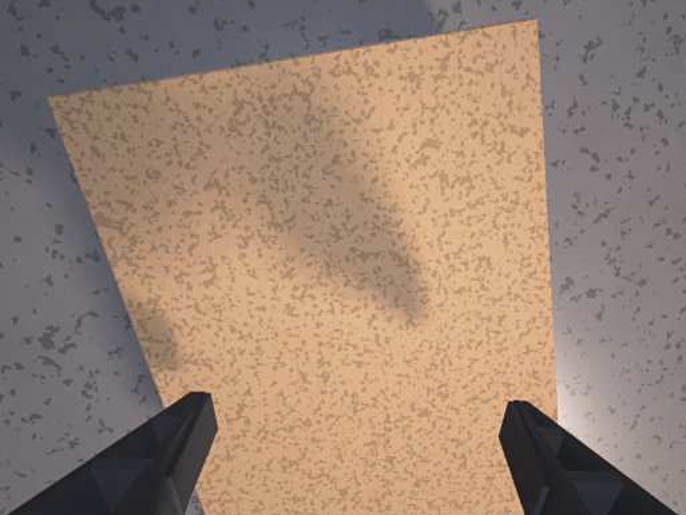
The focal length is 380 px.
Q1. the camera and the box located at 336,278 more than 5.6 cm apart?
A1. Yes

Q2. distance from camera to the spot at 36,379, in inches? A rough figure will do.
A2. 8

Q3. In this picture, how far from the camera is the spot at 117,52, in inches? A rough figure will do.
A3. 7

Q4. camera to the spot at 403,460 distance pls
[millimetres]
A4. 158

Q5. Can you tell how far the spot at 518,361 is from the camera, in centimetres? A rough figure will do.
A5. 15

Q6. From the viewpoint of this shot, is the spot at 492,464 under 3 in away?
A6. No

